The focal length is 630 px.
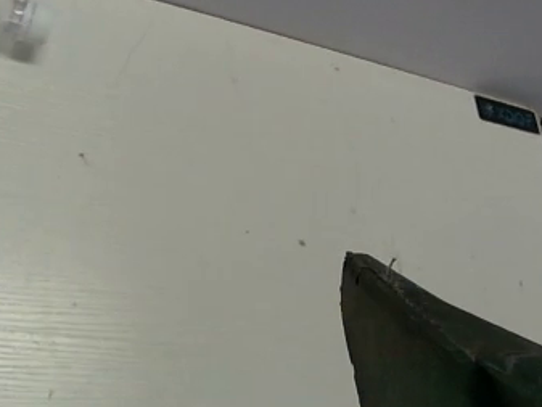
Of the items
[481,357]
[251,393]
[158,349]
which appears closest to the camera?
[481,357]

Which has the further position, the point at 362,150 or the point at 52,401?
the point at 362,150

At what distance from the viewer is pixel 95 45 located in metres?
0.515

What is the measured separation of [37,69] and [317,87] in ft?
0.923

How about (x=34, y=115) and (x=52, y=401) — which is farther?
(x=34, y=115)

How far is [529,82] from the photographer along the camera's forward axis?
780 millimetres

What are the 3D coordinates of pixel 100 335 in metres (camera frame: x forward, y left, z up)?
(0.438, 0.121, -0.094)

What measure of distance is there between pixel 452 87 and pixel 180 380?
0.489 metres

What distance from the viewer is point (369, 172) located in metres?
0.642

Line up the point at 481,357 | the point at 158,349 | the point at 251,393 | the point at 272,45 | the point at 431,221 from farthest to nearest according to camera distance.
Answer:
the point at 431,221, the point at 272,45, the point at 251,393, the point at 158,349, the point at 481,357

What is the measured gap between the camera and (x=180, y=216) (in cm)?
50.7

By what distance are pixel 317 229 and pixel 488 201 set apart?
0.801 ft

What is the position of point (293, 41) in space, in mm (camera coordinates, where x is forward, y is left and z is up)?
(646, -22, 164)

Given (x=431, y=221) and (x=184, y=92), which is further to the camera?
(x=431, y=221)

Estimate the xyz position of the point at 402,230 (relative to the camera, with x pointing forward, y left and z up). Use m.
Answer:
(0.640, -0.127, -0.026)

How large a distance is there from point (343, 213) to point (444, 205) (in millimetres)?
140

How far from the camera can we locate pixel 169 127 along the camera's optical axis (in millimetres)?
529

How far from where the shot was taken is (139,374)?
1.460 ft

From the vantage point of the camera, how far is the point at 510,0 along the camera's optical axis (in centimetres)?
62.8

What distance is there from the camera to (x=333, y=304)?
1.843ft

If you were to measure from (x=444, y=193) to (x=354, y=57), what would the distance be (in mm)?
173

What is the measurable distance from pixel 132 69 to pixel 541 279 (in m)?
0.498

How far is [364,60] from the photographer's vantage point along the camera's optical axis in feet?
2.283
